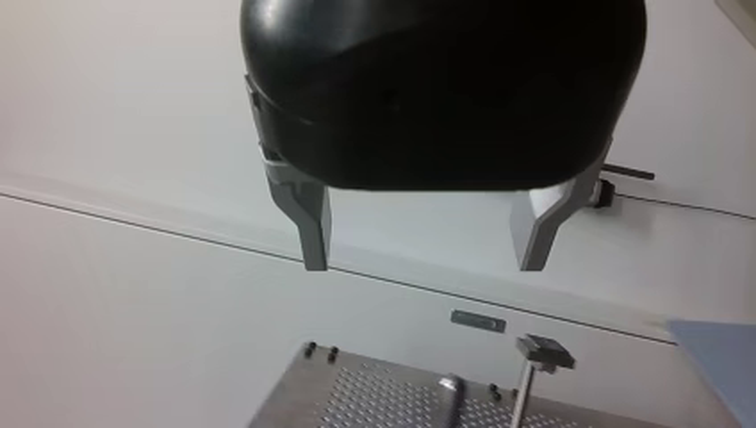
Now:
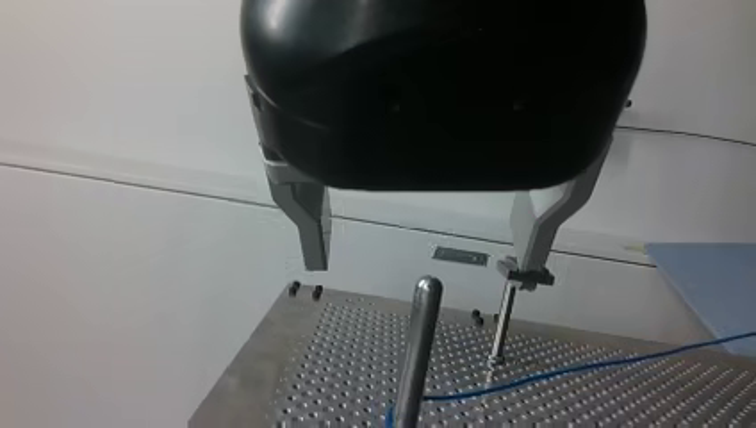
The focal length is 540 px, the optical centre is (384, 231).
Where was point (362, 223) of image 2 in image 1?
[379, 282]
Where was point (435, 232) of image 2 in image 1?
[453, 295]
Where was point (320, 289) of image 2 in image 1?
[335, 352]
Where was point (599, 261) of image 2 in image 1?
[619, 335]
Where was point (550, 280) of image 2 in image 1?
[570, 363]
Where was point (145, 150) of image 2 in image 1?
[171, 197]
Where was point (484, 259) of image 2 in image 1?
[502, 325]
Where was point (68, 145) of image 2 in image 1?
[98, 188]
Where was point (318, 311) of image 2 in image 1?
[332, 376]
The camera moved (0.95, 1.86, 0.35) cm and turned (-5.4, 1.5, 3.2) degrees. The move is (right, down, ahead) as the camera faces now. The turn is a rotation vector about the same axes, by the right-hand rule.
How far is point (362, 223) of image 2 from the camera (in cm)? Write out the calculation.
Match in image 1: (379, 282)
Lens distortion: small
Corrected for the turn = (379, 282) rotated by (5.4, -1.5, -3.2) degrees = (366, 232)
Parallax in y = 232 - 223 = 9 px, too small to triangulate
Estimated depth ≈ 118.6 cm
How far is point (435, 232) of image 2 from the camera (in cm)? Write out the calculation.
Match in image 1: (453, 295)
Lens distortion: small
Corrected for the turn = (453, 295) rotated by (5.4, -1.5, -3.2) degrees = (440, 240)
Parallax in y = 240 - 232 = 8 px, too small to triangulate
Estimated depth ≈ 118.7 cm
